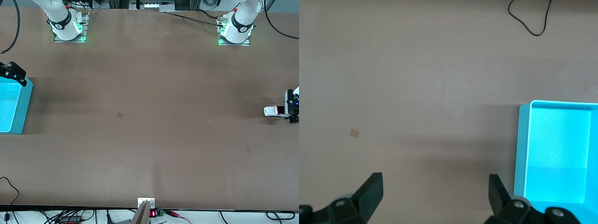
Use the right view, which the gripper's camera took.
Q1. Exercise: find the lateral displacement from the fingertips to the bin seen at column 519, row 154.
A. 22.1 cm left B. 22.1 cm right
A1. B

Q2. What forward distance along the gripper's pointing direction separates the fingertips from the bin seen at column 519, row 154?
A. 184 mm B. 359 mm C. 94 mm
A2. B

